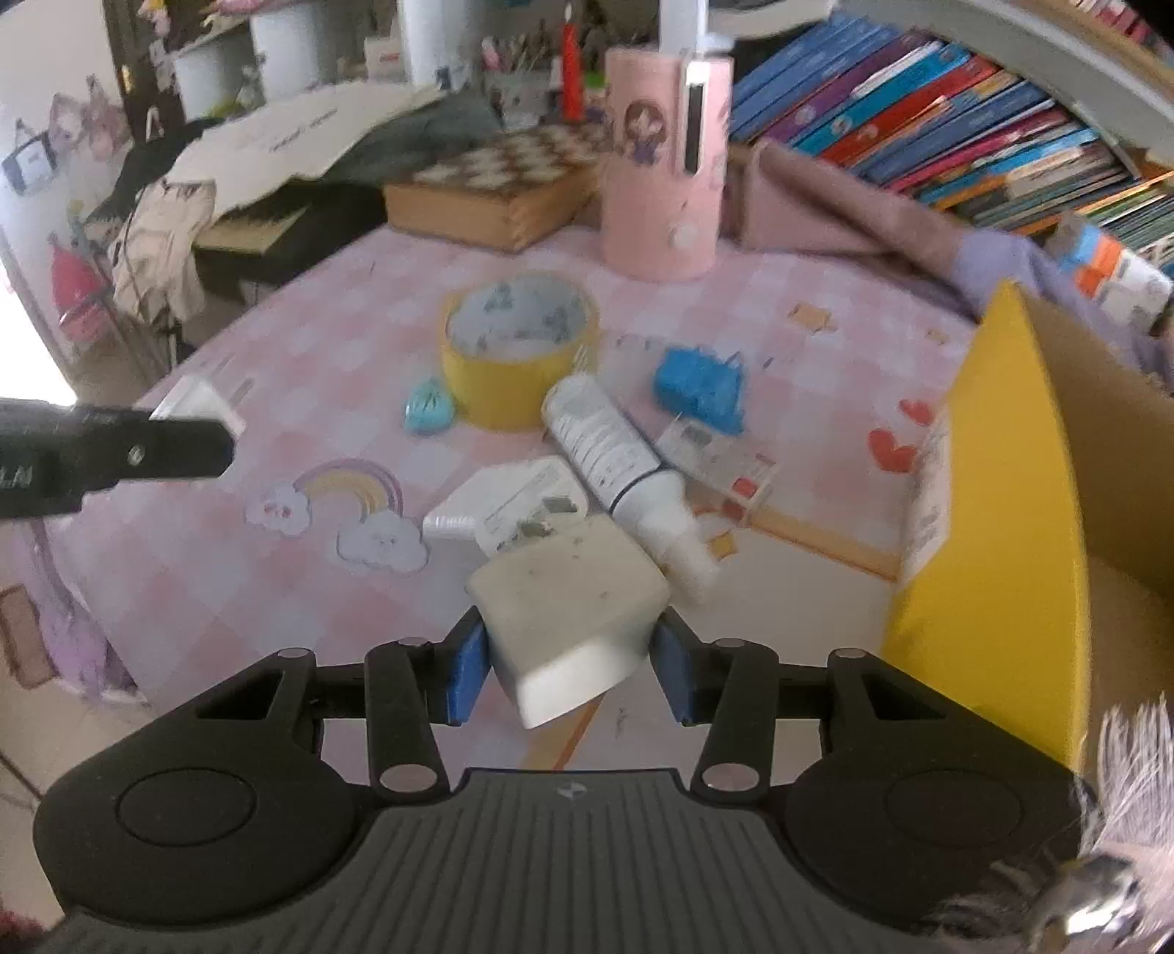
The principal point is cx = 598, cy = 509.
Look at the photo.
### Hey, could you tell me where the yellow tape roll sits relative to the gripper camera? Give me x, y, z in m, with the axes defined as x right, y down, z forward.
(-0.032, -0.092, 0.320)

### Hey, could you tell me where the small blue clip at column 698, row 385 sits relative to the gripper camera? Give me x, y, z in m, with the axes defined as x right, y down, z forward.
(0.065, -0.052, 0.264)

